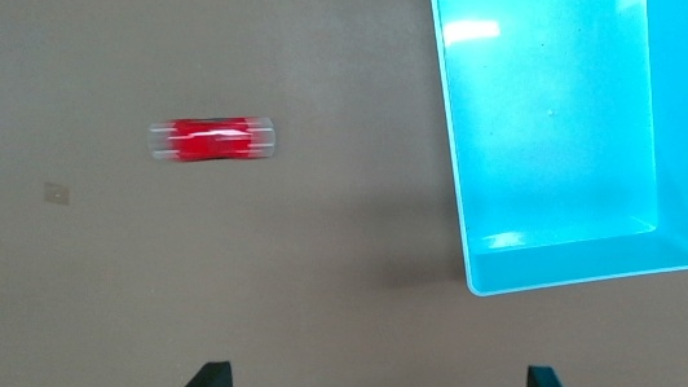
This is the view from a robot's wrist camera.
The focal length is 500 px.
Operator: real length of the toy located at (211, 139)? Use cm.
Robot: 14.1 centimeters.
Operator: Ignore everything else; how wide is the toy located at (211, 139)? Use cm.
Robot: 4.4 centimeters.
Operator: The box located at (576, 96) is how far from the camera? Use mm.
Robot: 546 millimeters.
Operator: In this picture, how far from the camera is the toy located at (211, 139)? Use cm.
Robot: 55.3 centimeters.
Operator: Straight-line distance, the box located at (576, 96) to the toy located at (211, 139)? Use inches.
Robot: 15.9 inches.
